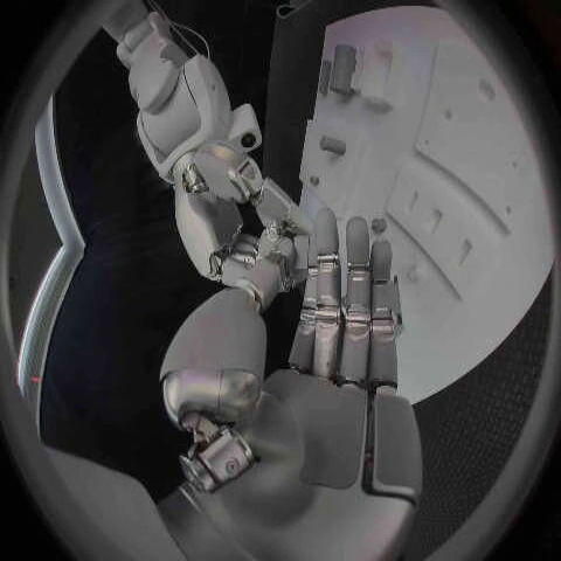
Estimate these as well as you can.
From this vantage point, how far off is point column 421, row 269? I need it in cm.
It's 13.3 cm away.
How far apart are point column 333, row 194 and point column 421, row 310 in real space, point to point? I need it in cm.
roughly 18.3 cm
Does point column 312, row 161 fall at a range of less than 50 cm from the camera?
Yes
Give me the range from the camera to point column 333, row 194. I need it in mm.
Around 235 mm.
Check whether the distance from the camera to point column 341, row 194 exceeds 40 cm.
No
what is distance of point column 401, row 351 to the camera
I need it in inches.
6.5 in from the camera.
